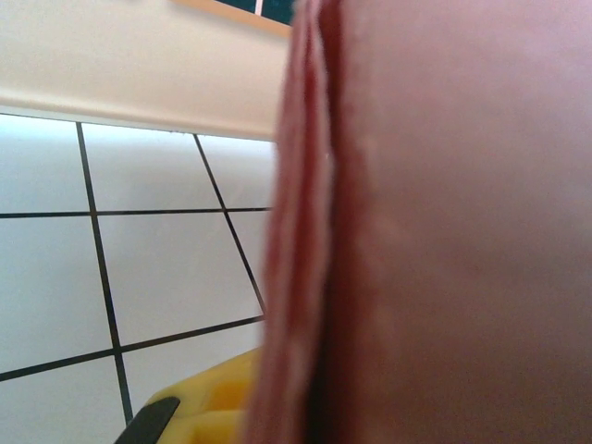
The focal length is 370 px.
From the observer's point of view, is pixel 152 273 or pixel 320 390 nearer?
pixel 320 390

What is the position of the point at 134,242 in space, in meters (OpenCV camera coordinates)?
(-0.111, 0.013, 0.253)

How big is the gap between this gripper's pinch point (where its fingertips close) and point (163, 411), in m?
0.041

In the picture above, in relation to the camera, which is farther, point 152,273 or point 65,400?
point 152,273

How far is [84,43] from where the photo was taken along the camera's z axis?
28.9 cm

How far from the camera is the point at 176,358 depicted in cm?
21.6

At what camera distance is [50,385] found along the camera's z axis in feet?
0.592

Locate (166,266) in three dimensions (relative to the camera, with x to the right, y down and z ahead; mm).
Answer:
(-88, 30, 253)

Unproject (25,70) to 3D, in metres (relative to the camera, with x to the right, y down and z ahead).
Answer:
(-0.212, -0.121, 0.286)

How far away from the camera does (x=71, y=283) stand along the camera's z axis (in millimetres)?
216

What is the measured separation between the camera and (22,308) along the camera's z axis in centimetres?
19.6

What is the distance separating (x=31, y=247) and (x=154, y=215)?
81mm

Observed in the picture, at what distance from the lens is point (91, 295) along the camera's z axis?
21.7 centimetres

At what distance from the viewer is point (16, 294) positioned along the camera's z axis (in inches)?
7.84

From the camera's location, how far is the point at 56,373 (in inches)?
7.27

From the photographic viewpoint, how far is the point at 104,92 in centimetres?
32.3

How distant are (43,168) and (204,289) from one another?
144mm

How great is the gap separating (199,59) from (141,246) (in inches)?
7.43

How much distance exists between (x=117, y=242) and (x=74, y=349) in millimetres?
75

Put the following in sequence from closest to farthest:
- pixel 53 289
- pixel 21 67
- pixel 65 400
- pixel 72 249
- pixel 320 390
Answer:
pixel 320 390 → pixel 65 400 → pixel 53 289 → pixel 72 249 → pixel 21 67

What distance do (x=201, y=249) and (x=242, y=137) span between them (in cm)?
16.7

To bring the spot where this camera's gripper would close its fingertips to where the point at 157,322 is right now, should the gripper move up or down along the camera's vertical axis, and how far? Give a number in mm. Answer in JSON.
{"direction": "down", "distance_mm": 27}

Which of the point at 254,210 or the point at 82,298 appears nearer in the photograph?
the point at 82,298

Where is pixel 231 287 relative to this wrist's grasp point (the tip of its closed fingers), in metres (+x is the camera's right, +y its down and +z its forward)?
(-0.047, 0.012, 0.172)

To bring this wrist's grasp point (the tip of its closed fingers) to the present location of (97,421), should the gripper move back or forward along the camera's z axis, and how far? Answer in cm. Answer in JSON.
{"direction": "forward", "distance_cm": 8.6}

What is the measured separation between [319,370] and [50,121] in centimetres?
31.1

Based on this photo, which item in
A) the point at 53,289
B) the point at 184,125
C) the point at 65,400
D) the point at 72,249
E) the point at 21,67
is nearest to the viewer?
the point at 65,400
